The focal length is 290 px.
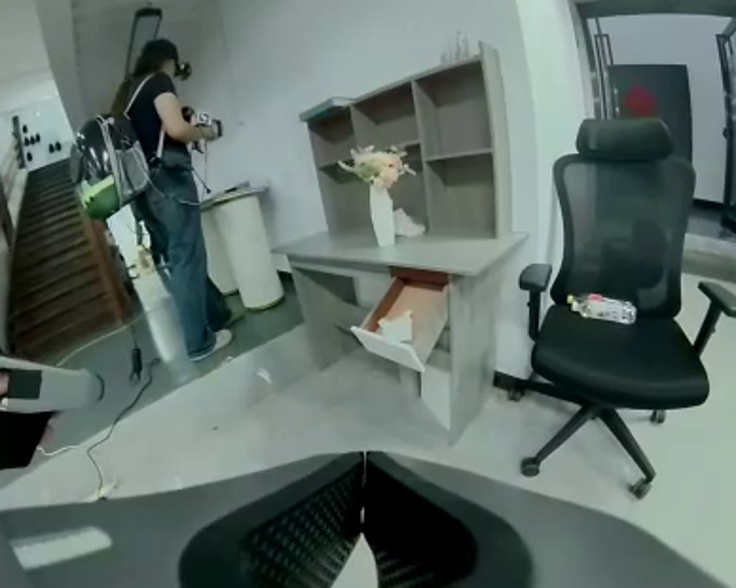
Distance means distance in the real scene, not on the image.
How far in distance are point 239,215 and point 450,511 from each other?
79.21 inches

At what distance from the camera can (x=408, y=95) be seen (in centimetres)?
107.8

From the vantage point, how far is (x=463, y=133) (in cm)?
99.9

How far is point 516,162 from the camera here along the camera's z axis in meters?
0.928

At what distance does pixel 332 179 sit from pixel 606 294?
4.683ft

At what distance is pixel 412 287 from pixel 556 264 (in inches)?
26.86

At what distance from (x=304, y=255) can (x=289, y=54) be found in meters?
1.374

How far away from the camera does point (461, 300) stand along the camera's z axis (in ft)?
2.783

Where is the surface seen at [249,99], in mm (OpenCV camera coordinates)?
(-897, -1495, 1894)

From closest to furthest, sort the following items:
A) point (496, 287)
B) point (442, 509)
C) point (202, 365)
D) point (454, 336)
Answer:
point (442, 509), point (454, 336), point (496, 287), point (202, 365)

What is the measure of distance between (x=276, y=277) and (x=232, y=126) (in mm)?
1418

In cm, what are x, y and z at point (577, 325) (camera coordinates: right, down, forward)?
(74.0, 10.1, 87.7)

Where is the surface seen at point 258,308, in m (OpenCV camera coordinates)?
(-0.772, 0.095, 1.957)

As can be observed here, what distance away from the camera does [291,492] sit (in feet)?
0.230

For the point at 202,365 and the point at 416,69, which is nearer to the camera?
the point at 416,69

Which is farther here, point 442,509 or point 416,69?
point 416,69

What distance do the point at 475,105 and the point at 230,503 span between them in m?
1.230

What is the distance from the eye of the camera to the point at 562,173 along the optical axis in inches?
39.49

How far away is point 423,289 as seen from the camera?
0.928 metres

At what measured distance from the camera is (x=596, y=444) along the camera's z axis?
2.827ft

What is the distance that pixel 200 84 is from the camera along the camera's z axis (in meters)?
2.332

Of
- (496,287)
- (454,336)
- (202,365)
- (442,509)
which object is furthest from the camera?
(202,365)

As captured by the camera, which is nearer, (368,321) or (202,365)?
(368,321)
